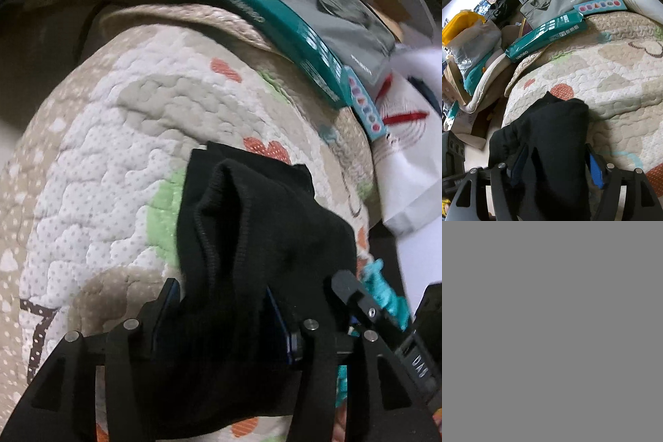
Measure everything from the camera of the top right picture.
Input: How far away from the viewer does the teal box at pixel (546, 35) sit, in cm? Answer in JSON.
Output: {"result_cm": 27.7}
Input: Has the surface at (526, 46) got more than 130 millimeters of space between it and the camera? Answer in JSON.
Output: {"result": true}
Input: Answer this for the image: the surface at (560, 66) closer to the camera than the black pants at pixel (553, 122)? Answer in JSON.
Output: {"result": false}
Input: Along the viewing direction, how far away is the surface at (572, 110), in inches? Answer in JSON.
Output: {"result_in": 5.0}
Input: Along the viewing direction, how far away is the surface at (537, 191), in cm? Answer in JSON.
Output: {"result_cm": 8.4}
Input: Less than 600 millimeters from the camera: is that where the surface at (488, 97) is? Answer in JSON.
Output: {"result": true}
